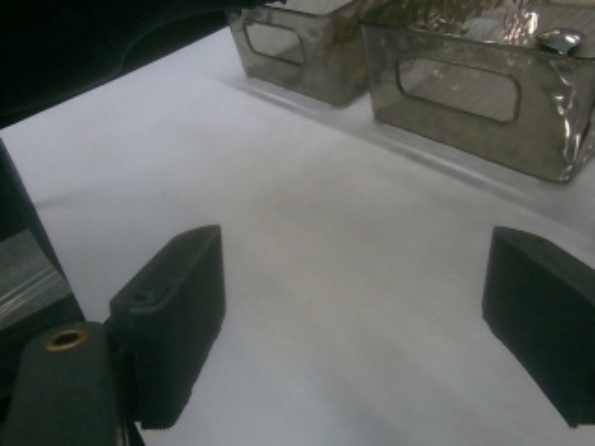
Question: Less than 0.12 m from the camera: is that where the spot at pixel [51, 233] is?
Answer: No.

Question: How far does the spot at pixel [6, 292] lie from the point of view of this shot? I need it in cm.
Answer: Its depth is about 124.9 cm.

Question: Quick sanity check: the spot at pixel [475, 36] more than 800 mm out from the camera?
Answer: No.

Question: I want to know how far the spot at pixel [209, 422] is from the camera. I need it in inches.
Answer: Somewhere near 7.1 in.

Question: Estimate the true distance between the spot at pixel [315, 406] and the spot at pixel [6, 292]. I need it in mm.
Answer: ~1394 mm

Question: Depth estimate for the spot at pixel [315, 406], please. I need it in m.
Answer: It's roughly 0.175 m from the lens.

